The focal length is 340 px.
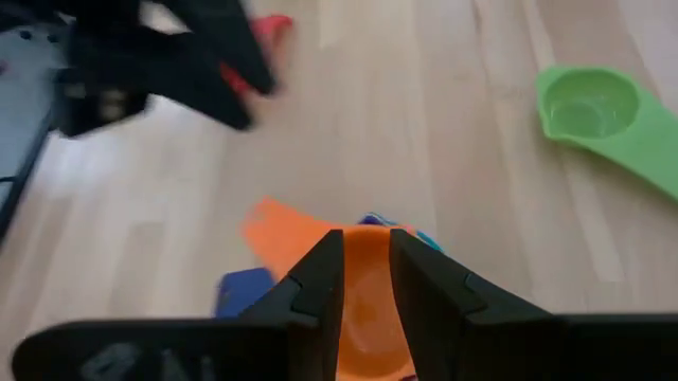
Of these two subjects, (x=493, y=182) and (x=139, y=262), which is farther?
(x=139, y=262)

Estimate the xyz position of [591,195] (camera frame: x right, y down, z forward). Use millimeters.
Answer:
(149, 3, 201)

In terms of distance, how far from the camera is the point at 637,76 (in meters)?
0.220

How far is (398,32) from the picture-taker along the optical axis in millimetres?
305

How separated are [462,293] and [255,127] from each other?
0.282 meters

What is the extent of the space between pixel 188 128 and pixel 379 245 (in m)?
0.260

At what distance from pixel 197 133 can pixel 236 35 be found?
0.228 metres

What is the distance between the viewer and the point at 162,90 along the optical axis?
0.159 meters

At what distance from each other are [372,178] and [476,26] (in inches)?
6.04

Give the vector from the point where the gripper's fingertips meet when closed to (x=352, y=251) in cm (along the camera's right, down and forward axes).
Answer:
(-0.3, 1.4, 7.4)

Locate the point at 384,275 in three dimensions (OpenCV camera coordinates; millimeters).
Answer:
(24, 45, 184)

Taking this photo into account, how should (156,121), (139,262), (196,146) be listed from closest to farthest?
(139,262) < (196,146) < (156,121)

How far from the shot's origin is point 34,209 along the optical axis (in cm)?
38.5

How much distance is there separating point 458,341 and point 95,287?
13.62 inches

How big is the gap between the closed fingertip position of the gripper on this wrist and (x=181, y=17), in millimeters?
118

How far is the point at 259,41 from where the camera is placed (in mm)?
143

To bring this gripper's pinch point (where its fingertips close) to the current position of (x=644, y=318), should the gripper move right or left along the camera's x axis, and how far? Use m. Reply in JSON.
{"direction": "right", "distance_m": 0.021}

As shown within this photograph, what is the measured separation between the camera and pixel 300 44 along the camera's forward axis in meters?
0.342

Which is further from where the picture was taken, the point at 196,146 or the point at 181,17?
the point at 196,146

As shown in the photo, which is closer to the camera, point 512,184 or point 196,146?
point 512,184

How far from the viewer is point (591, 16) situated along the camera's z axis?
0.811ft

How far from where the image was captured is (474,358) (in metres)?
0.057

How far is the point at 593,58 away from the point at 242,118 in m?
0.240

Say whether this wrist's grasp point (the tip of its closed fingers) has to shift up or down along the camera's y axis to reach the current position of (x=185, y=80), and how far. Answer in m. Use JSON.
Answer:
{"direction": "up", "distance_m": 0.068}

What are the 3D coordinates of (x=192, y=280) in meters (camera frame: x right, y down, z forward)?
(-0.116, 0.072, 0.273)

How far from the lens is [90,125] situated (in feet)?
0.628

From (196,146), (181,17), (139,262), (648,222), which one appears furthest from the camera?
(196,146)
